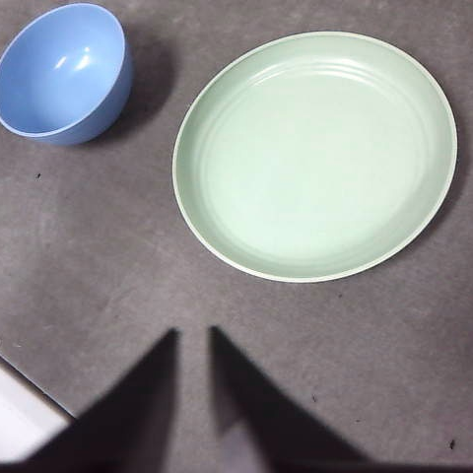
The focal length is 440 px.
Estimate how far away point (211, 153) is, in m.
0.374
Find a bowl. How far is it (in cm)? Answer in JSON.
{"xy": [61, 74], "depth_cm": 44.6}
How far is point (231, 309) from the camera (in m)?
0.336
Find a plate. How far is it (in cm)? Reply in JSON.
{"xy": [314, 156], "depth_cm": 34.6}
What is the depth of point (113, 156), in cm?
41.5
